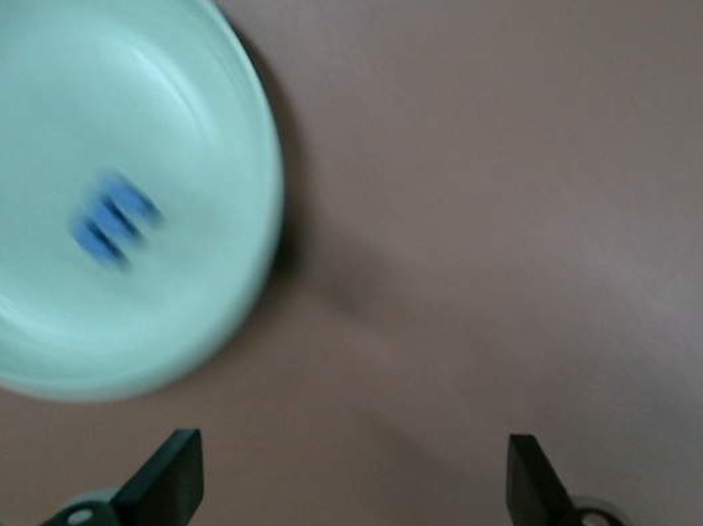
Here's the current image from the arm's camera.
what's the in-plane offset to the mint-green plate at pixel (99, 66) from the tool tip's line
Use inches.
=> 4.7 inches left, 5.7 inches up.
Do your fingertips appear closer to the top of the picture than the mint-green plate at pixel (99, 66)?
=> No.
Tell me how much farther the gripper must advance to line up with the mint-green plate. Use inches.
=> 3.2 inches.
